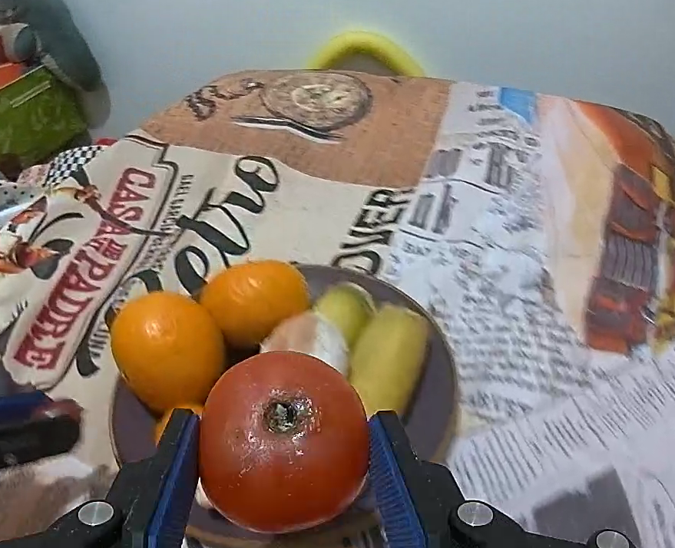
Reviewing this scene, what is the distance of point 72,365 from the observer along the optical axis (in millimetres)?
282

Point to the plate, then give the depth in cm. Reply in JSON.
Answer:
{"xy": [437, 407], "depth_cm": 23.6}

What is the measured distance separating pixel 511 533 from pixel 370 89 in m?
0.57

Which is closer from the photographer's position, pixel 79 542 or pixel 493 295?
pixel 79 542

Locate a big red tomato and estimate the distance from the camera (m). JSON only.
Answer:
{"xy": [283, 440], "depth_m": 0.103}

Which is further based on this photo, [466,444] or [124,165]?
[124,165]

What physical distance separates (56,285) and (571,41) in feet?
4.22

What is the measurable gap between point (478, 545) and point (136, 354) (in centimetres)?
19.8

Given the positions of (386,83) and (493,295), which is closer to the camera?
(493,295)

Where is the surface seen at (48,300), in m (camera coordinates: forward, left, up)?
(0.322, 0.224, -0.018)

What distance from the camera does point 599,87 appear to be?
1.10 m

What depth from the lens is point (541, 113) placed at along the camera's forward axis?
480 millimetres

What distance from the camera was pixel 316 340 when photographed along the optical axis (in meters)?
0.21

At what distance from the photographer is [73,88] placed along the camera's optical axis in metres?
1.40

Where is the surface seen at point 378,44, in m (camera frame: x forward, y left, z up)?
(1.170, -0.124, 0.614)

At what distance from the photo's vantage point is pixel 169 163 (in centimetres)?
47.9

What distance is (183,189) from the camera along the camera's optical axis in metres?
0.45

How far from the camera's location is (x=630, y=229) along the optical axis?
1.183ft

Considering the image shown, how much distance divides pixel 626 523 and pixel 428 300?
196 mm
